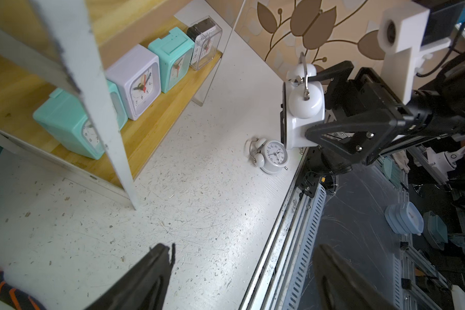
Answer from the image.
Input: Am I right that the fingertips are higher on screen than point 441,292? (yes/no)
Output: Yes.
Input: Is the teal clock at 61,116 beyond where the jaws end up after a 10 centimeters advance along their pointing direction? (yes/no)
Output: No.
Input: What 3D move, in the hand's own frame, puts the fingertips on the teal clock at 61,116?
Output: 14.9 centimeters to the left, 5.0 centimeters up, 7.8 centimeters forward.
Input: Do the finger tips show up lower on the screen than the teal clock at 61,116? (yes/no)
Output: Yes.
